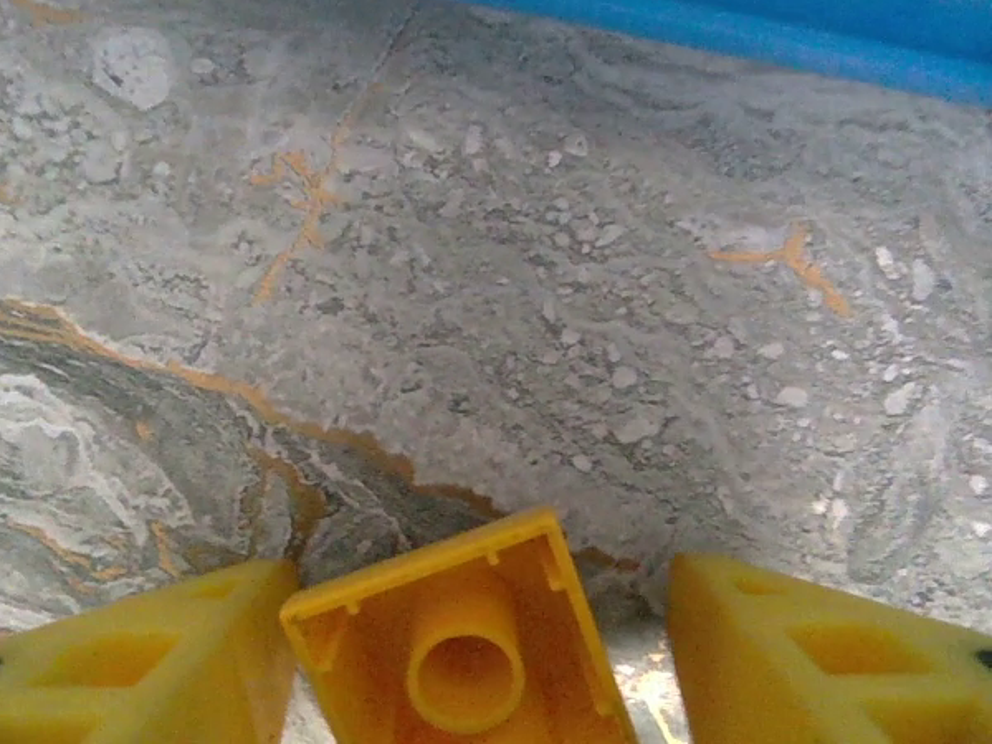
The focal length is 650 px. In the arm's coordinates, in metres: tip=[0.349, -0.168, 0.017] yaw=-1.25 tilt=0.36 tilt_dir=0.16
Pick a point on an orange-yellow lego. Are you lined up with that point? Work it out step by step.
Orange-yellow lego: pixel (472, 596)
Going straight down, the gripper lands at: (480, 592)
Gap right in the image ≈ -0.002 m
Gap up in the image ≈ 0.008 m
Image right, in the arm's axes = (cos(yaw), sin(yaw)) = (cos(-1.25), sin(-1.25)) = (0.315, -0.949)
Image up, in the arm's axes = (-sin(yaw), cos(yaw)) = (0.949, 0.315)
Move = gap right × image right + gap up × image up = -0.002 × (0.315, -0.949) + 0.008 × (0.949, 0.315) = (0.007, 0.004) m
Target = tip + move = (0.349, -0.168) + (0.007, 0.004) = (0.356, -0.164) m
Distance to move = √(0.007² + 0.004²) = 0.008 m
Lined up (within 0.02 m)? 0.008 < 0.02, so yes
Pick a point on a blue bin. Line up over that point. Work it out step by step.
Blue bin: pixel (887, 17)
Going straight down, the gripper lands at: (480, 592)
Gap right in the image ≈ 0.054 m
Gap up in the image ≈ 0.079 m
Image right, in the arm's axes = (cos(yaw), sin(yaw)) = (cos(-1.25), sin(-1.25)) = (0.315, -0.949)
Image up, in the arm's axes = (-sin(yaw), cos(yaw)) = (0.949, 0.315)
Move = gap right × image right + gap up × image up = 0.054 × (0.315, -0.949) + 0.079 × (0.949, 0.315) = (0.092, -0.026) m
Target = tip + move = (0.349, -0.168) + (0.092, -0.026) = (0.441, -0.194) m
Distance to move = √(0.092² + (-0.026)²) = 0.096 m
Lined up to begin with (within 0.02 m)? 0.096 ≥ 0.02, so no
